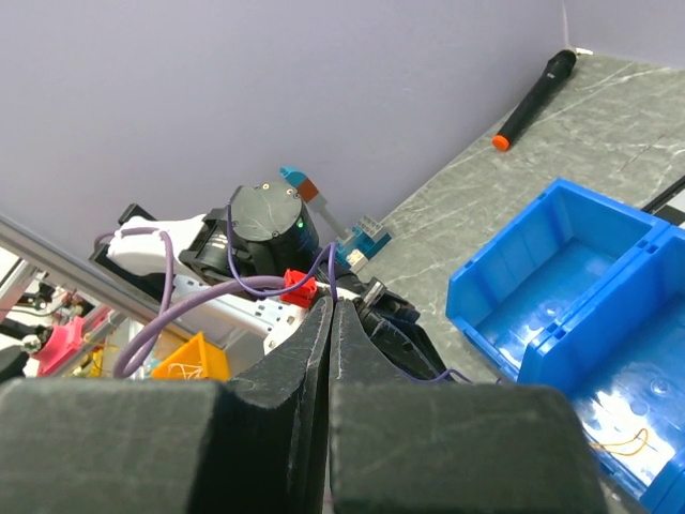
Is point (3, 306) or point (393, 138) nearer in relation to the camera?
point (393, 138)

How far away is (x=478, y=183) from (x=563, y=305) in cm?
30.7

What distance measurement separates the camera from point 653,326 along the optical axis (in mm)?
503

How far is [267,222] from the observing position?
310mm

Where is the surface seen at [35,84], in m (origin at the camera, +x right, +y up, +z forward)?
(-0.428, 0.232, 0.565)

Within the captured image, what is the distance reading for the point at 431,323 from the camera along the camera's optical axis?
0.673m

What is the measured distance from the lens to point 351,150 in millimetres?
810

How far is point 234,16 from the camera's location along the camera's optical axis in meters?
0.621

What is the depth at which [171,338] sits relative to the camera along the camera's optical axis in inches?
34.65

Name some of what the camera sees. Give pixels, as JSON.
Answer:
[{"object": "thin purple strand", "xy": [331, 271]}]

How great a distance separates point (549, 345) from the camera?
1.459 ft

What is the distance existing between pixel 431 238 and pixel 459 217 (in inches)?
2.47

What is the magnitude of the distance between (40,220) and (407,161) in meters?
0.658

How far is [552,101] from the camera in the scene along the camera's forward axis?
82.2 cm

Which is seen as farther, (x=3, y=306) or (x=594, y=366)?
(x=3, y=306)

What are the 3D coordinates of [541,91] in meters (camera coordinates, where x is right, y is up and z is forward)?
(0.368, 0.316, 0.808)

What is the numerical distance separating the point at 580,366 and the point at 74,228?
0.764m

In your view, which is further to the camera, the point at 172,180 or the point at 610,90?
the point at 610,90
